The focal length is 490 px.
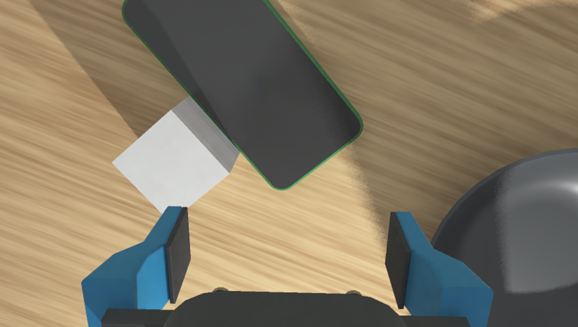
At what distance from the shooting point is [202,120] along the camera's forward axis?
12.17 inches

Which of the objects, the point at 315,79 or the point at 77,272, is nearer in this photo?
the point at 315,79

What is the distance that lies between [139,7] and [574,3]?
0.870ft

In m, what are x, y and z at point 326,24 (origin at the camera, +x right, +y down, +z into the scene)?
(0.023, -0.087, 0.307)

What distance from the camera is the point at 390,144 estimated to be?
0.330 metres

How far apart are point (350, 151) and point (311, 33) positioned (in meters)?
0.082

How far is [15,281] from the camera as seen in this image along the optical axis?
1.240ft

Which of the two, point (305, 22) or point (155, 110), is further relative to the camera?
point (155, 110)

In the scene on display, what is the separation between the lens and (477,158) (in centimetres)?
33.0

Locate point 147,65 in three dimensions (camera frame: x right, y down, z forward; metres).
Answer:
(-0.093, -0.064, 0.321)

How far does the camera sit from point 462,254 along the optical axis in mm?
346

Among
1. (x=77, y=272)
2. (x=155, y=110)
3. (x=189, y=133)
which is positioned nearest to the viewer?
(x=189, y=133)

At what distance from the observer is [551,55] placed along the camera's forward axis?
0.307 metres

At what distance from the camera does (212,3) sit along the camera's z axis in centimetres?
29.9

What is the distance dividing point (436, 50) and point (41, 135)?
271 millimetres

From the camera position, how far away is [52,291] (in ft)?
1.245

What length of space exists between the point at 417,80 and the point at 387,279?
147 millimetres
